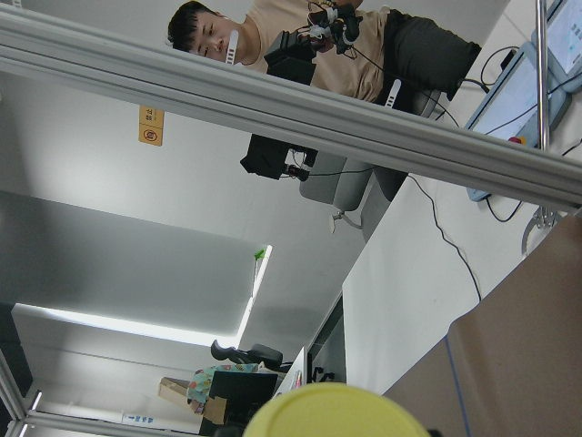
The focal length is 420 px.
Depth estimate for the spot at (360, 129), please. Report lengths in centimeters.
46.9 cm
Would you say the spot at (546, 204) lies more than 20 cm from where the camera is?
yes
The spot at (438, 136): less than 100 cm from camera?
yes
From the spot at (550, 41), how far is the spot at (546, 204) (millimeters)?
461 mm
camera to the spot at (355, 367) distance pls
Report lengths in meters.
1.504 m
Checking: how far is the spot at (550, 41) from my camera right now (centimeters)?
81.4 cm
